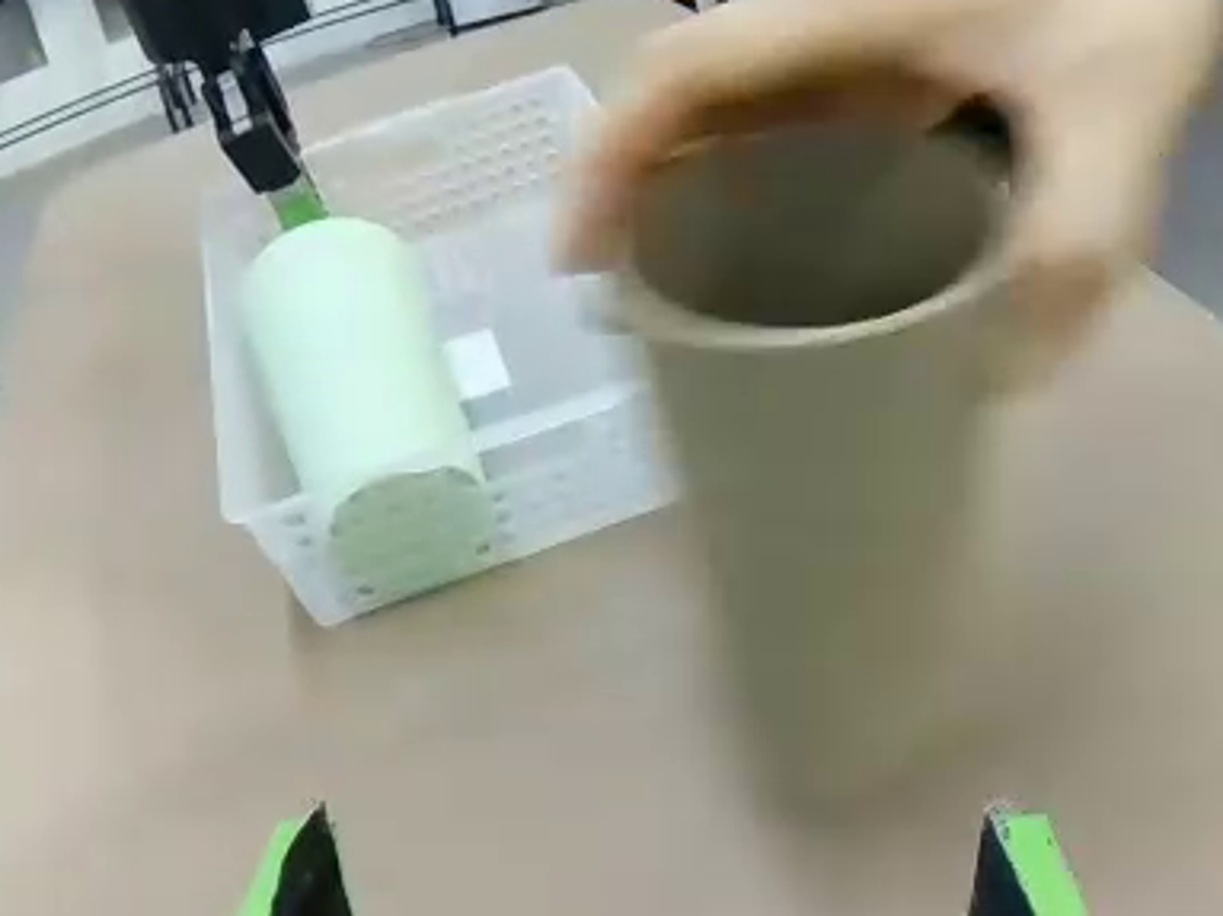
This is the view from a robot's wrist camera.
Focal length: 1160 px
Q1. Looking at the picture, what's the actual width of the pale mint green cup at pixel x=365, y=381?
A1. 7.0 cm

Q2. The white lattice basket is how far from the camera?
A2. 61.6 cm

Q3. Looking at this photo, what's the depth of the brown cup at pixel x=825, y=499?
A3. 23.0 cm

